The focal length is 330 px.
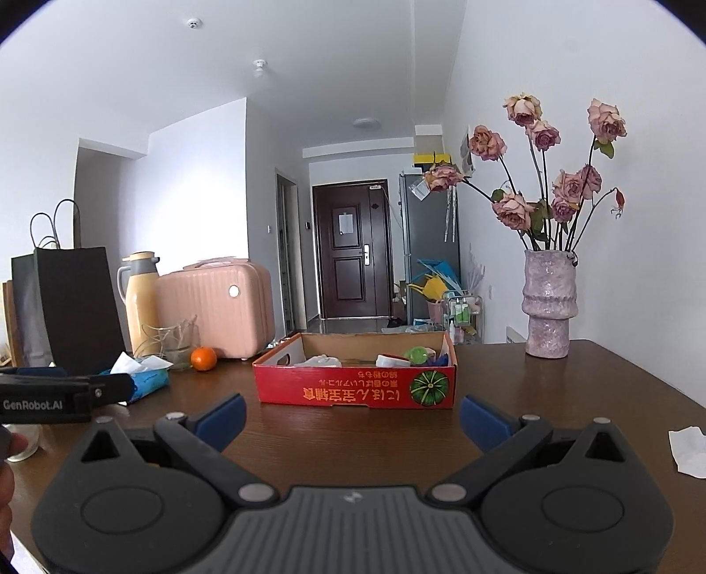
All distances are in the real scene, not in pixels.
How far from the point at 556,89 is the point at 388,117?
3233 millimetres

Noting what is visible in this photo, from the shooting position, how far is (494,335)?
1.894 metres

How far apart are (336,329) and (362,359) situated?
3777 mm

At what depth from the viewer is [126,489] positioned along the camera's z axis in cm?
4.7

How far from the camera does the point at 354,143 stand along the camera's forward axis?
4.332m

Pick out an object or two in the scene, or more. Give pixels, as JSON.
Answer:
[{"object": "paper scrap", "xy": [689, 450]}]

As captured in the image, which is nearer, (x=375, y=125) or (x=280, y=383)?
(x=280, y=383)

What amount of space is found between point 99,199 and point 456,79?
14.032 feet

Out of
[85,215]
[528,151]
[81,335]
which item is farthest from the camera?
[85,215]

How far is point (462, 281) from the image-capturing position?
2988mm

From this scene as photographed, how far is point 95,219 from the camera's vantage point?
123.34 inches

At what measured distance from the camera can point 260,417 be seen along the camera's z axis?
488 millimetres

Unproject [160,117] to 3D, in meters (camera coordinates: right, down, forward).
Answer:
(-2.092, -2.177, 2.589)

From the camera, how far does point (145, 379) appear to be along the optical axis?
1.825ft

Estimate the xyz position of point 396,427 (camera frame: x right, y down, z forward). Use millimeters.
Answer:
(58, 152, 442)

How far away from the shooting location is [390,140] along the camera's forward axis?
13.929 ft

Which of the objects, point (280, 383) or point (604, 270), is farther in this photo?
point (604, 270)

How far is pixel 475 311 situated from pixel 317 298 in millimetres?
3344
